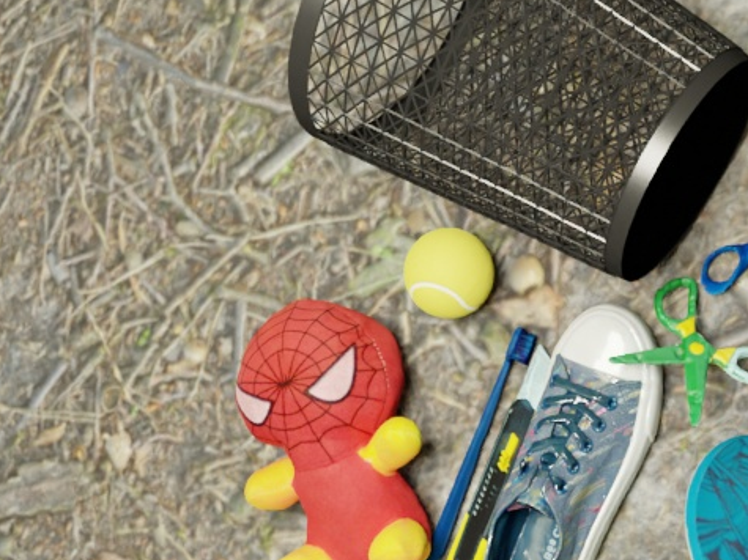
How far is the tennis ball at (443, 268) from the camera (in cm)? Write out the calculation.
Endpoints: (402, 274), (495, 274)
Actual span: about 6.7 cm
Apparent span = 495 - 402 = 93 px
Focal length: about 1440 px
Distance = focal length * actual span / apparent span = 1440 * 6.7 / 93 = 103.7 cm
